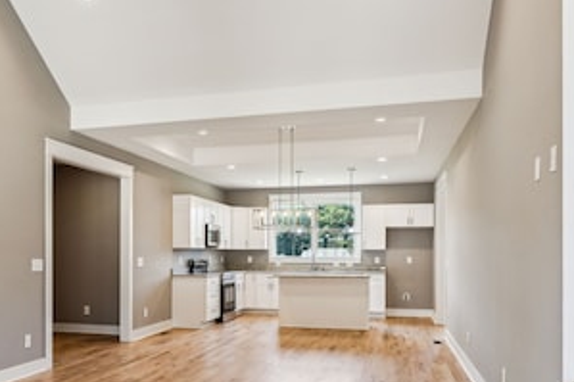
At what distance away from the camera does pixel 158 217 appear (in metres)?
7.73

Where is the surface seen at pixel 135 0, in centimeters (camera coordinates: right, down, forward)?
(-129, -157, 457)

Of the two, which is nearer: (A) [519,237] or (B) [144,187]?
(A) [519,237]

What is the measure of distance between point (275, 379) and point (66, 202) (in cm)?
435

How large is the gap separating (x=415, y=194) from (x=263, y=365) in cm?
594

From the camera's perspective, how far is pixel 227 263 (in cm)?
1096

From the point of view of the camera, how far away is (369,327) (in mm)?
8231

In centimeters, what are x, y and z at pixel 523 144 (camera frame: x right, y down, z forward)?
(132, -24, 325)

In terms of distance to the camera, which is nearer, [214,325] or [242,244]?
[214,325]

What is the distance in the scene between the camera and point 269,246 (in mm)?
10822

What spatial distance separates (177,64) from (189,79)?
0.19 m

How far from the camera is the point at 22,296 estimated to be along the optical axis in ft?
15.2

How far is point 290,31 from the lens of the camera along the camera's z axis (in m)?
4.64

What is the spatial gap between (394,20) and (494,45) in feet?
2.52

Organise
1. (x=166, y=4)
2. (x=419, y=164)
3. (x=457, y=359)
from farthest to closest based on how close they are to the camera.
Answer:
(x=419, y=164), (x=457, y=359), (x=166, y=4)

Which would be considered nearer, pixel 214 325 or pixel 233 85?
pixel 233 85

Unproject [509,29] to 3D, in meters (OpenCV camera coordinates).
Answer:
(1.35, -0.97, 3.61)

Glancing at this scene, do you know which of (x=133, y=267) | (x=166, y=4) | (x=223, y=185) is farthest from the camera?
(x=223, y=185)

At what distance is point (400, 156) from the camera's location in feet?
25.2

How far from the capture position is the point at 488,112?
4.38 m

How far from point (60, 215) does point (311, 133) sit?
3740 millimetres

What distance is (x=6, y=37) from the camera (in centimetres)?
463

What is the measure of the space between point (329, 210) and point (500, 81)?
6984 mm
